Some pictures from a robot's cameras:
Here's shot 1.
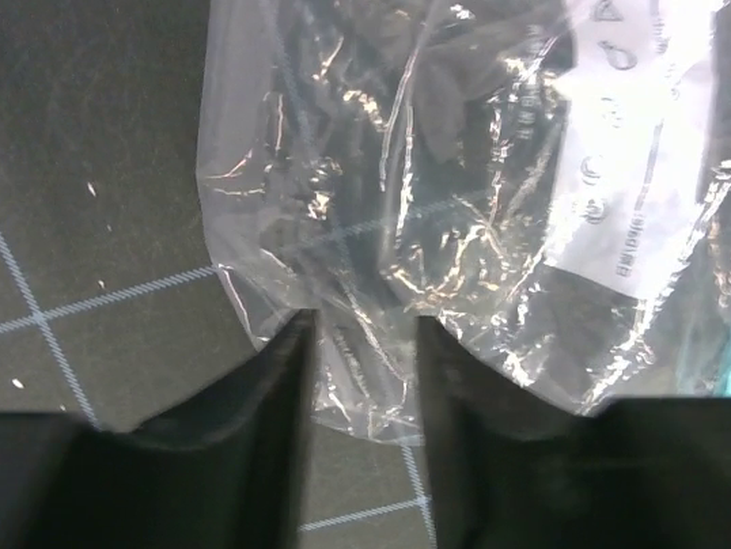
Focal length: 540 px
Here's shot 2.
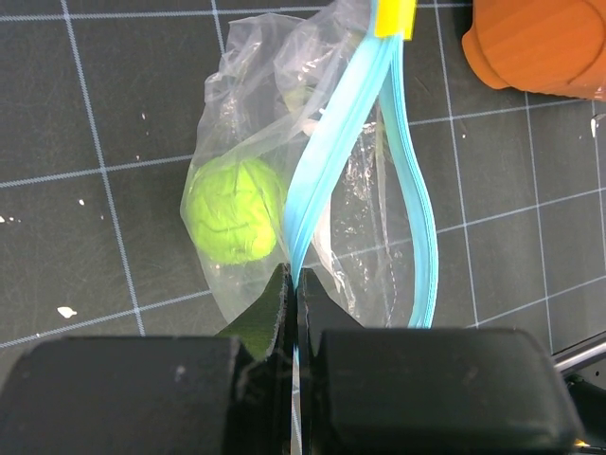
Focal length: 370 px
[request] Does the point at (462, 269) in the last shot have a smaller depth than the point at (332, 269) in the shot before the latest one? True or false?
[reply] False.
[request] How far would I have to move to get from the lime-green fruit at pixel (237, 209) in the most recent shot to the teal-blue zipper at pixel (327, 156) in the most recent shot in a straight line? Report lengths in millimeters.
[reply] 119 mm.
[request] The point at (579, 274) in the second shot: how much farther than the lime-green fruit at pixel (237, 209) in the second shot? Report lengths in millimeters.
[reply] 214 mm.
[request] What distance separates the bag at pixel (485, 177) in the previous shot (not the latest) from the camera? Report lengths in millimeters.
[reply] 160 mm.
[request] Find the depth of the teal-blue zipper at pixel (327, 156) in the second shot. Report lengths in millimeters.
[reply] 118 mm.
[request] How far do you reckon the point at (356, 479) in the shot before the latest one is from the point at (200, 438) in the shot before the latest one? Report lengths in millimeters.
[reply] 144 mm.
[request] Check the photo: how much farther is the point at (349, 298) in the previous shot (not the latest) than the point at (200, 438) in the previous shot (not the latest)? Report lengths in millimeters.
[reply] 107 mm.
